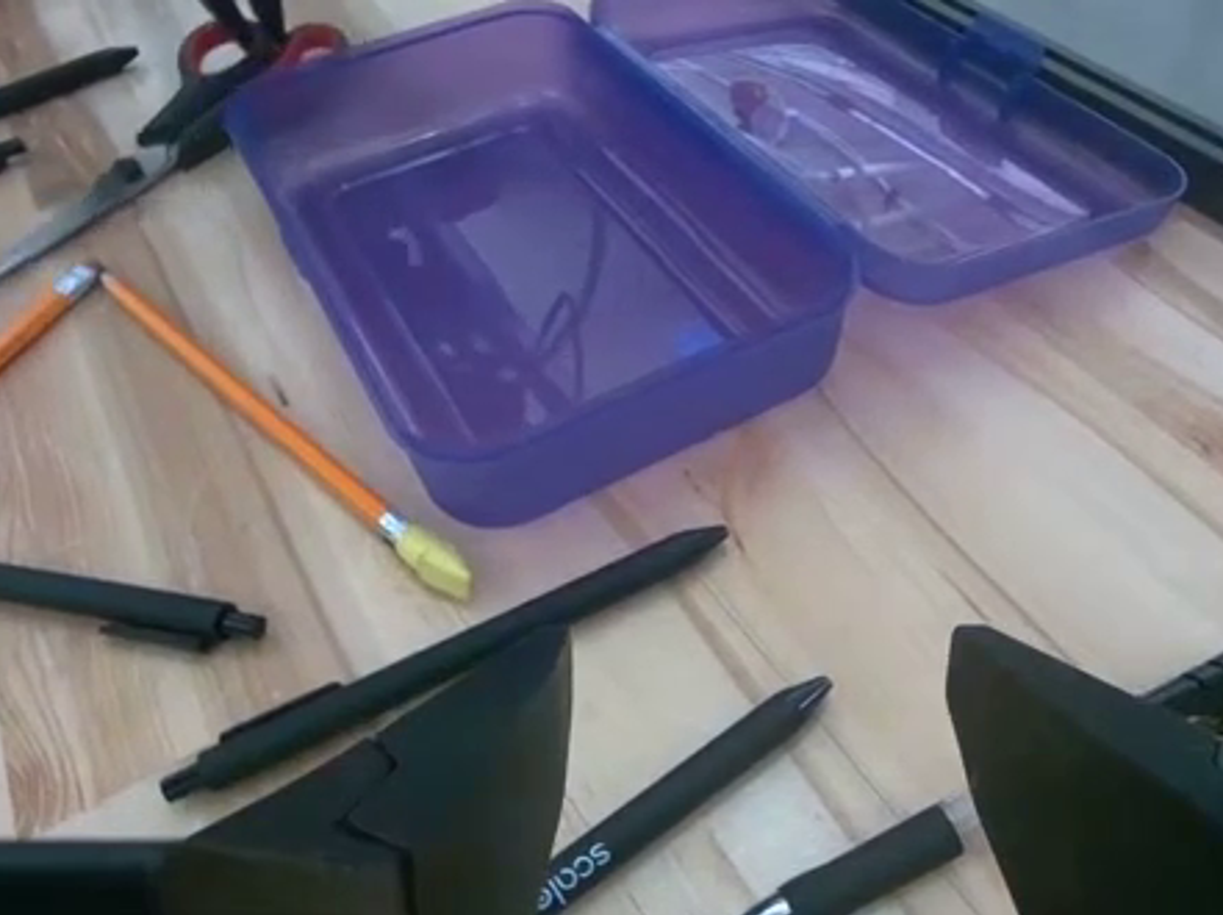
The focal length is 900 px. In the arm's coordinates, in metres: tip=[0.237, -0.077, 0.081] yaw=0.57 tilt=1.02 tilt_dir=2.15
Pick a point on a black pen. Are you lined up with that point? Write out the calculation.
Black pen: pixel (714, 766)
Spot straight below the gripper: (742, 887)
Offset right in the image ≈ -0.005 m
Offset up in the image ≈ 0.025 m
Image right, in the arm's axes = (cos(yaw), sin(yaw)) = (cos(0.57), sin(0.57)) = (0.842, 0.540)
Image up, in the arm's axes = (-sin(yaw), cos(yaw)) = (-0.540, 0.842)
Move = offset right × image right + offset up × image up = -0.005 × (0.842, 0.540) + 0.025 × (-0.540, 0.842) = (-0.018, 0.018) m
Goal = tip + move = (0.237, -0.077) + (-0.018, 0.018) = (0.219, -0.059) m
Length of the move = √((-0.018)² + 0.018²) = 0.025 m
Lined up (within 0.02 m)? 0.025 ≥ 0.02, so no
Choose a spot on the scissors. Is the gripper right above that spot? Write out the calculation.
Scissors: pixel (184, 137)
Spot straight below the gripper: (742, 887)
Offset right in the image ≈ -0.213 m
Offset up in the image ≈ 0.285 m
Image right, in the arm's axes = (cos(yaw), sin(yaw)) = (cos(0.57), sin(0.57)) = (0.842, 0.540)
Image up, in the arm's axes = (-sin(yaw), cos(yaw)) = (-0.540, 0.842)
Move = offset right × image right + offset up × image up = -0.213 × (0.842, 0.540) + 0.285 × (-0.540, 0.842) = (-0.333, 0.125) m
Goal = tip + move = (0.237, -0.077) + (-0.333, 0.125) = (-0.096, 0.048) m
Length of the move = √((-0.333)² + 0.125²) = 0.356 m
Lined up (within 0.02 m)? 0.356 ≥ 0.02, so no
